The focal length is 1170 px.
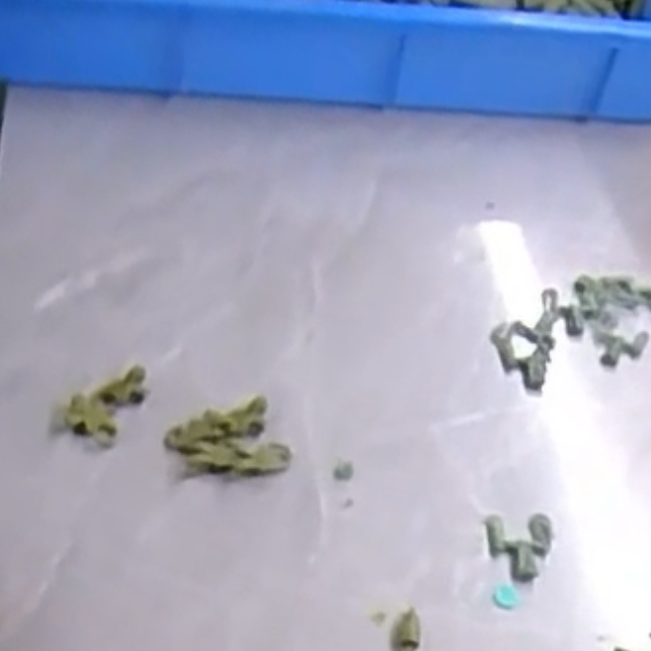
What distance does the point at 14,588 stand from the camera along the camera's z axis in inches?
18.88

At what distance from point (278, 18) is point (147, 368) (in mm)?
253

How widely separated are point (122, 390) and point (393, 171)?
10.12 inches

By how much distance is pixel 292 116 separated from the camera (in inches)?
30.52

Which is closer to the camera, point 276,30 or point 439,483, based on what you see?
point 439,483

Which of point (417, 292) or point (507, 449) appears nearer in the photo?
point (507, 449)

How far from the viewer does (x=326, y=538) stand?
52.0cm

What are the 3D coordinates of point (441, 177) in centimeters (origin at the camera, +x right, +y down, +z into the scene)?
(7.4, -9.4, 74.4)

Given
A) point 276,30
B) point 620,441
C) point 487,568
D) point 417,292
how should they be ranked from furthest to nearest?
point 276,30
point 417,292
point 620,441
point 487,568

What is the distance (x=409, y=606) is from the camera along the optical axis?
0.50 metres

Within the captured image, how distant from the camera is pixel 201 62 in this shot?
0.75 metres

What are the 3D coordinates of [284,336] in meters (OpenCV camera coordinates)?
(-0.021, 0.006, 0.615)

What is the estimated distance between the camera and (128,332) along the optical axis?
605mm

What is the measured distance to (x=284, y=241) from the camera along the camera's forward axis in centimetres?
67.7

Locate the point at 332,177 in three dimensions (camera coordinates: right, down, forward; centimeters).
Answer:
(0.4, -9.2, 73.0)

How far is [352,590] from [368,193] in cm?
29.4

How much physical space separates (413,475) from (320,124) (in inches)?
11.83

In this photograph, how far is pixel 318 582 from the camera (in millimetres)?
503

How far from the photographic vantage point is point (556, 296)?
0.65m

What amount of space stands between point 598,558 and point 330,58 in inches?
14.62

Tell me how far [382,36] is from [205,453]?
1.036 ft

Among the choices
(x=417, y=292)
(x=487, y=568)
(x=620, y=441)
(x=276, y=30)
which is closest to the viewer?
(x=487, y=568)
